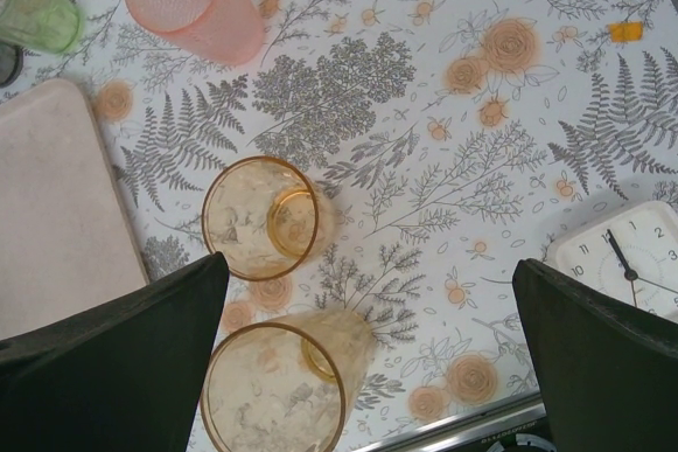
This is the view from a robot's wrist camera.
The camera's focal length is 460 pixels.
<question>Which direction, left or right, would a camera pan that heads toward the white clock?</question>
<answer>right</answer>
<question>Nudging the white clock sideways with fingers on its left side in the camera's view: away from the gripper or toward the gripper?</question>
<answer>away from the gripper</answer>
